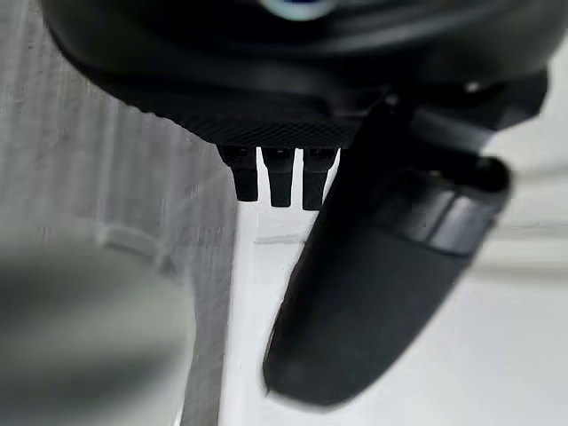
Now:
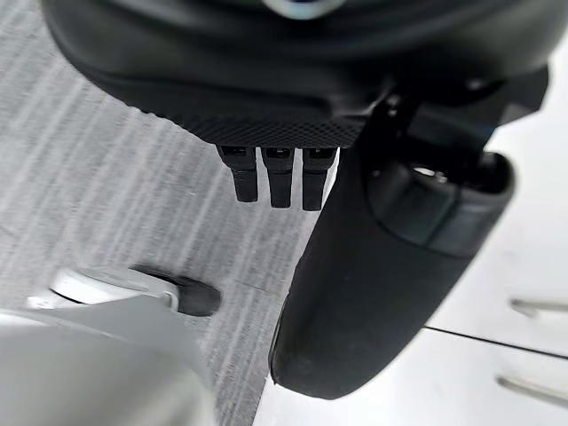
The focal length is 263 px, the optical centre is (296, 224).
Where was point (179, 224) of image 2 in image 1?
[76, 195]
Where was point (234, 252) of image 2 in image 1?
[156, 209]
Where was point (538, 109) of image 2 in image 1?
on the gripper
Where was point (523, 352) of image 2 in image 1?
hidden
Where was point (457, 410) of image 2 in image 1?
hidden
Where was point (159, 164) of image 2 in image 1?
[20, 127]
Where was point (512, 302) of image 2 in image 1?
hidden
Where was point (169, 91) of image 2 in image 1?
on the gripper
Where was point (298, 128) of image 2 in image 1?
on the gripper
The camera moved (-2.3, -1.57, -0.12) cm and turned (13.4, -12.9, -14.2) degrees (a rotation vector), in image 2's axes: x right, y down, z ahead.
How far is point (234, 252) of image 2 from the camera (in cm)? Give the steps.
Same point in image 1: (156, 209)
Lens distortion: small
Without the rotation = (156, 209) rotated by (-13.4, 12.9, 14.2) degrees = (224, 245)
Parallax in x = 224 - 234 = -10 px
Pixels from centre = 224 - 296 = -72 px
Depth = (focal length * move right - pixels from centre * move ahead) / parallax = (263 * (-2.3) - (-72) * (-0.12)) / (-10) = (-604.9 - 8.64) / (-10) = -613.54 / (-10) = 61.4 cm
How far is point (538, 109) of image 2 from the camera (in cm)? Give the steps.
Same point in image 1: it moves with the camera, so can't triangulate
Depth by eye: about 4.8 cm
